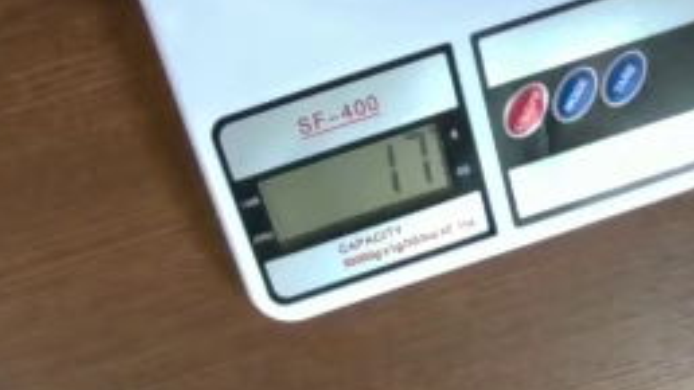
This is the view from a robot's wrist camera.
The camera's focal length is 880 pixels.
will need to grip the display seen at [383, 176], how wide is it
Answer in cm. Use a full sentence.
The estimated width of the display seen at [383, 176] is 1.9 cm.
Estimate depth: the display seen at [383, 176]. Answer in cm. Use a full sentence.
The camera depth at the display seen at [383, 176] is 24.4 cm.
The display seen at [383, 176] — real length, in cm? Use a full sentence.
In the real world, the longest dimension of the display seen at [383, 176] is about 5.1 cm.
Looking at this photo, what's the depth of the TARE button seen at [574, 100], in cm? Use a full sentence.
The z-distance from the camera to the TARE button seen at [574, 100] is 24.3 cm.
